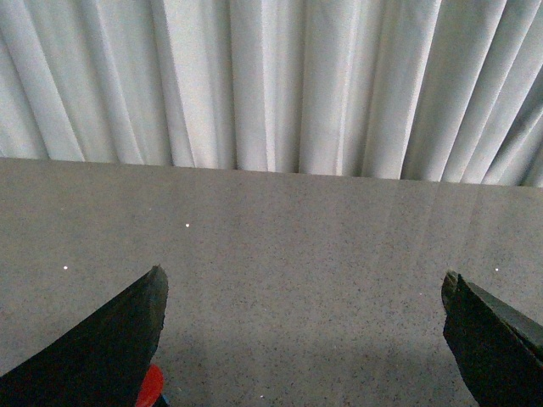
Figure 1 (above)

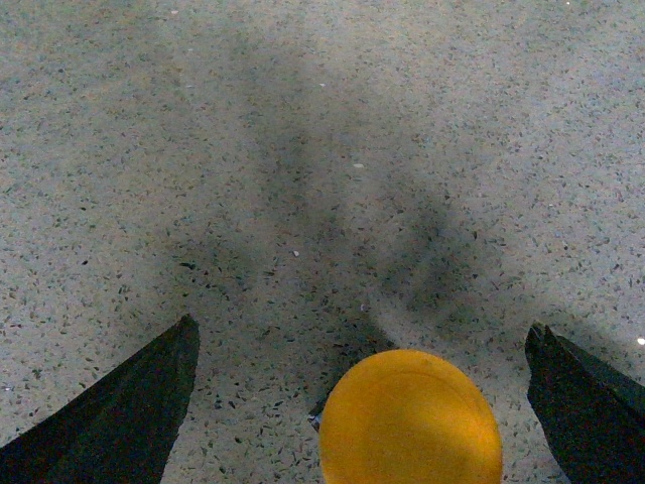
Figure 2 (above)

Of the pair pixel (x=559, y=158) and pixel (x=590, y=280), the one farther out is pixel (x=559, y=158).
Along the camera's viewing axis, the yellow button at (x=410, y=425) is 0.08 metres out.
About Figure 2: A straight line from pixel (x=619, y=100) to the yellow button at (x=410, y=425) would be 0.24 metres long.
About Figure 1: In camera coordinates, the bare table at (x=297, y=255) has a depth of 0.48 metres.
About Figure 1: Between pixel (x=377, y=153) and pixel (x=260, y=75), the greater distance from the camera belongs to pixel (x=377, y=153).
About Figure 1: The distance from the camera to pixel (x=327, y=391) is 0.31 metres.
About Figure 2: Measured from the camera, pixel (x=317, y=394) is 0.15 metres away.
